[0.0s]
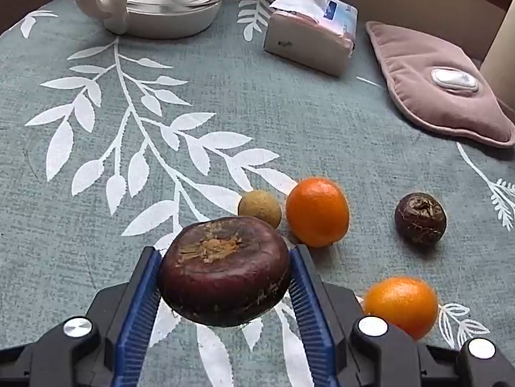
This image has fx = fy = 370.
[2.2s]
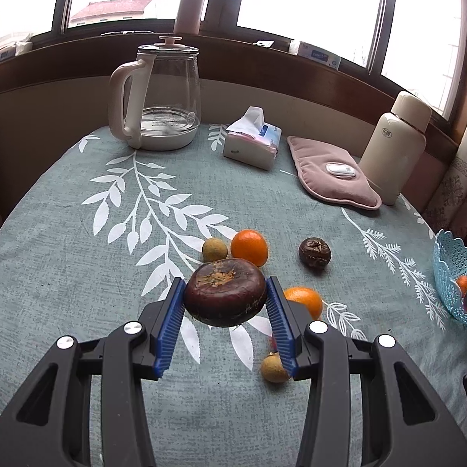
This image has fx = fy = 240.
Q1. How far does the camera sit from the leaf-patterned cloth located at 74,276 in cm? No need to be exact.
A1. 19

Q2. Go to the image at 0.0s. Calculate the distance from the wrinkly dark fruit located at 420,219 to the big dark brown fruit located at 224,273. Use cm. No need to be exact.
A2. 18

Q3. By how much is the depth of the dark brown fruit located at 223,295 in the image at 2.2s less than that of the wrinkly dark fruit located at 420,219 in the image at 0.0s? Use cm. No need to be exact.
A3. 12

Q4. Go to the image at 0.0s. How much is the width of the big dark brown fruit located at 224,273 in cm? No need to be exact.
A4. 4

